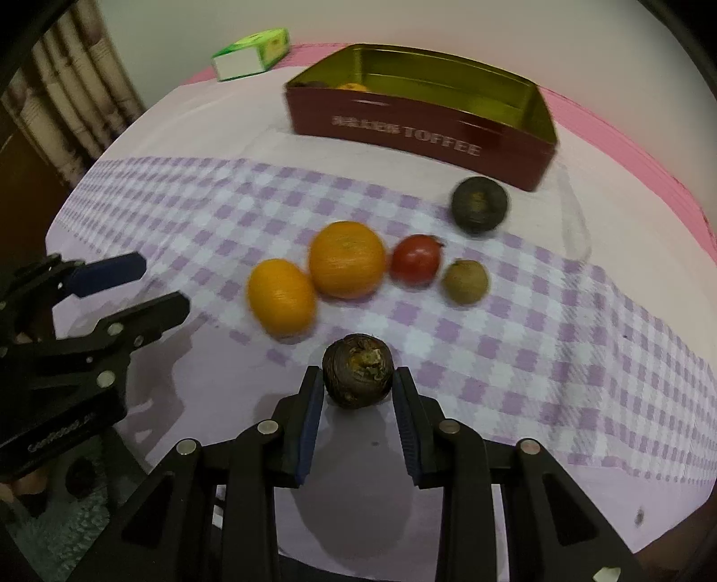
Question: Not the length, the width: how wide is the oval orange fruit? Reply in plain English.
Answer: Close to 3.4 centimetres.

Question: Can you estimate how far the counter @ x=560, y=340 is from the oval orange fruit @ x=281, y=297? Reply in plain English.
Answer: Somewhere around 16.5 centimetres.

